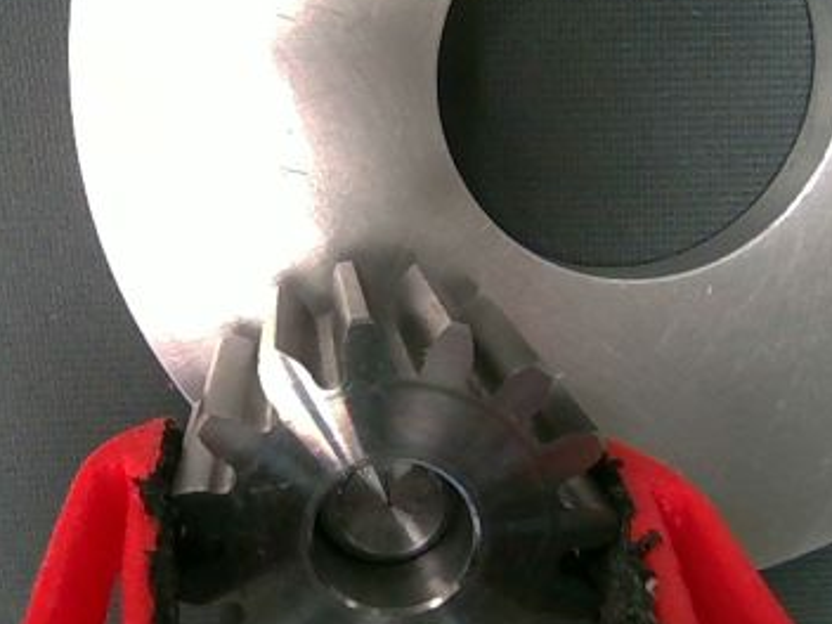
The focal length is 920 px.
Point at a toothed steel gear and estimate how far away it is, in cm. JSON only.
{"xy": [384, 490], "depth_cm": 9.0}
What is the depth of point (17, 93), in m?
0.113
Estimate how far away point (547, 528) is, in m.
0.085
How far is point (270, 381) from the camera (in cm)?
9.1
